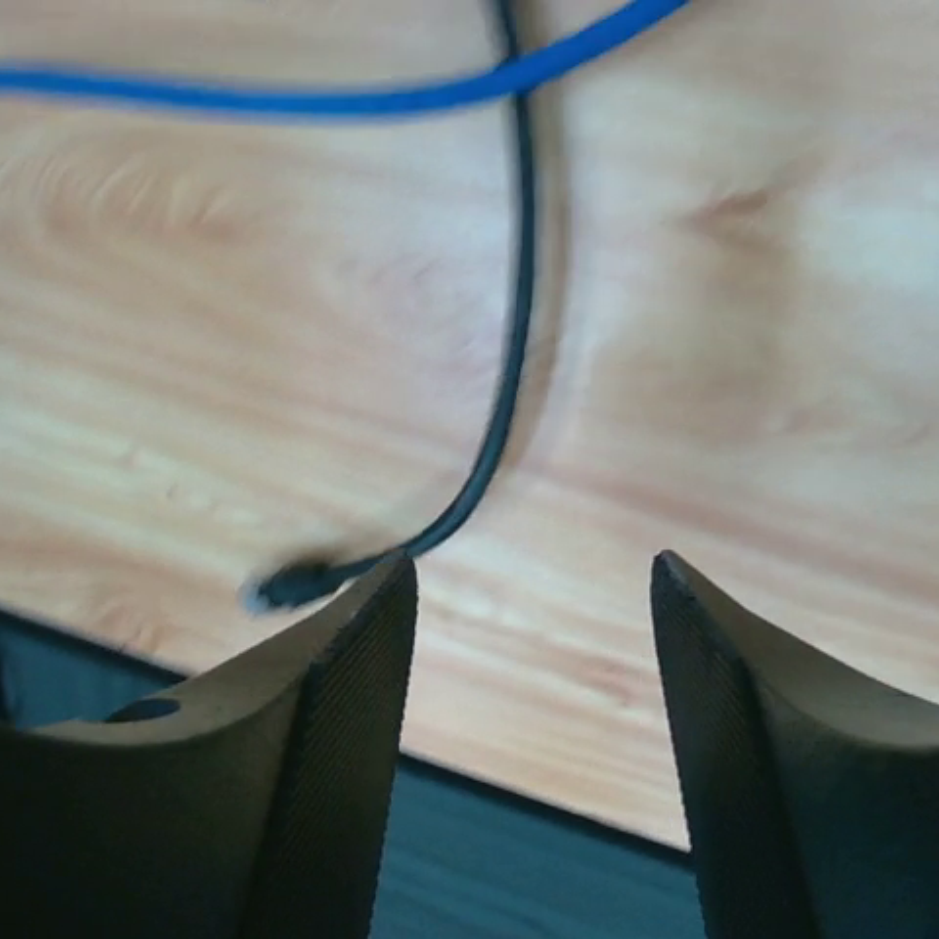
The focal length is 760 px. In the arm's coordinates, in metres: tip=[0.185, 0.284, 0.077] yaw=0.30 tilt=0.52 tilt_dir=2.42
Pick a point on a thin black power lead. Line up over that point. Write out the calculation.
Thin black power lead: pixel (302, 581)
Spot straight below the gripper: (602, 450)
Gap right in the picture ~ -0.098 m
Gap up in the picture ~ -0.057 m
Picture right, in the arm's axes = (cos(yaw), sin(yaw)) = (cos(0.30), sin(0.30)) = (0.955, 0.296)
Picture up, in the arm's axes = (-sin(yaw), cos(yaw)) = (-0.296, 0.955)
Move = gap right * picture right + gap up * picture up = -0.098 * (0.955, 0.296) + (-0.057) * (-0.296, 0.955) = (-0.077, -0.083) m
Target = tip + move = (0.185, 0.284) + (-0.077, -0.083) = (0.108, 0.201) m
Distance to move = sqrt((-0.077)**2 + (-0.083)**2) = 0.113 m
Already lined up (within 0.02 m)? 0.113 >= 0.02, so no
